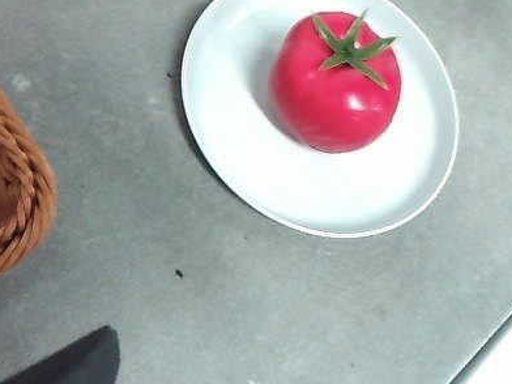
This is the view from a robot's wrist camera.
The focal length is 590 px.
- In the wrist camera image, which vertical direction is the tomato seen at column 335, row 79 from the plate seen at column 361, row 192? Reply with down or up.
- Up
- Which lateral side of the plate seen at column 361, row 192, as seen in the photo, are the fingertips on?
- Left
